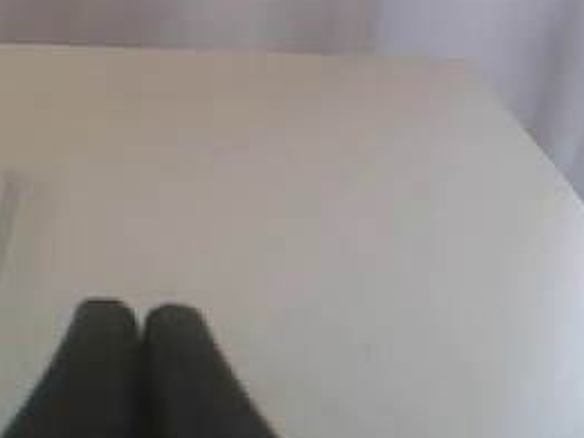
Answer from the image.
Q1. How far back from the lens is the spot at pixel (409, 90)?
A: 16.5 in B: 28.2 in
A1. B

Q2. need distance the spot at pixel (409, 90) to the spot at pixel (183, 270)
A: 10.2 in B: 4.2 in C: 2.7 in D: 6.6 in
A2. A

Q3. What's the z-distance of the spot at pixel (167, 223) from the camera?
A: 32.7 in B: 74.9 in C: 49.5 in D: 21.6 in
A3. D

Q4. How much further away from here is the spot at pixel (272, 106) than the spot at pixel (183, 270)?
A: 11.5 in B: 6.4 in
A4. B

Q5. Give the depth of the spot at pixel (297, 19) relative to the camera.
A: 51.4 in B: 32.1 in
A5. B

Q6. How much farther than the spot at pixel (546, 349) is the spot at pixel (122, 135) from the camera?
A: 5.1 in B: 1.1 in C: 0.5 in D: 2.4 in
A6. A

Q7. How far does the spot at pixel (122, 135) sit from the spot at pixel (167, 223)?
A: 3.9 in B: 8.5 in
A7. A

